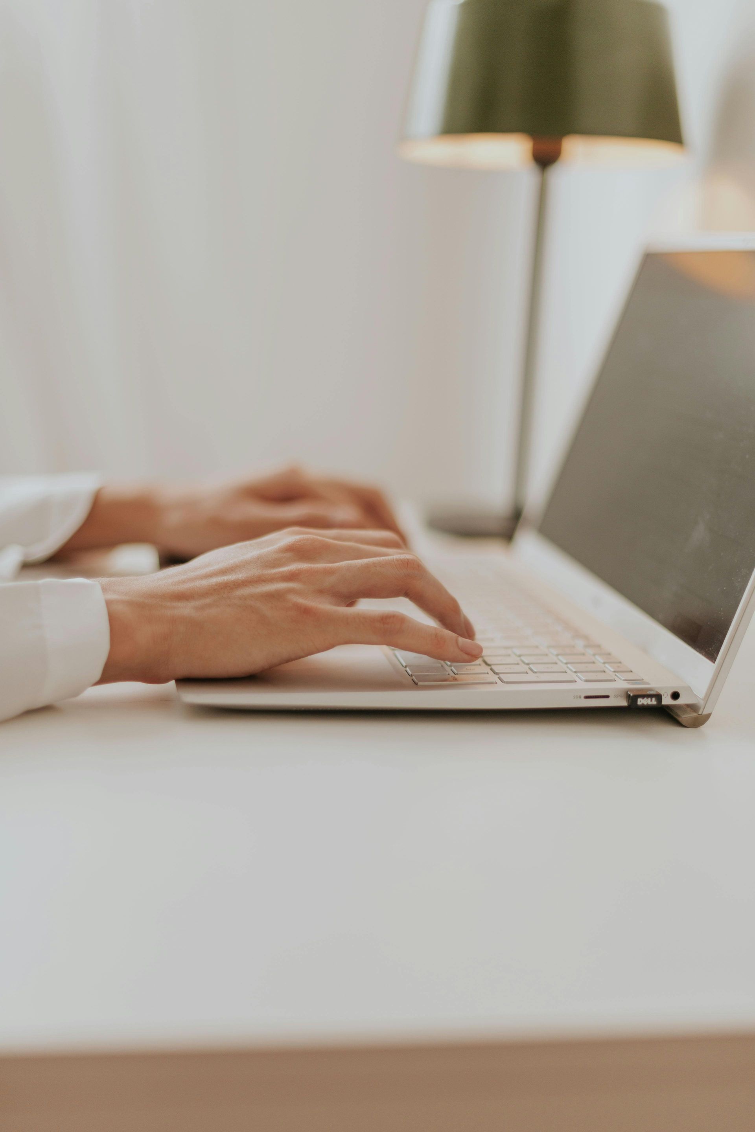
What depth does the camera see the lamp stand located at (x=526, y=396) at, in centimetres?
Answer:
102.4 centimetres
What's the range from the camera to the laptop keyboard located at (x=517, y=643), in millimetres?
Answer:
621 millimetres
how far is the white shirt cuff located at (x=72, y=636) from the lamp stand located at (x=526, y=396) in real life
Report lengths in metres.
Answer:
0.536 metres
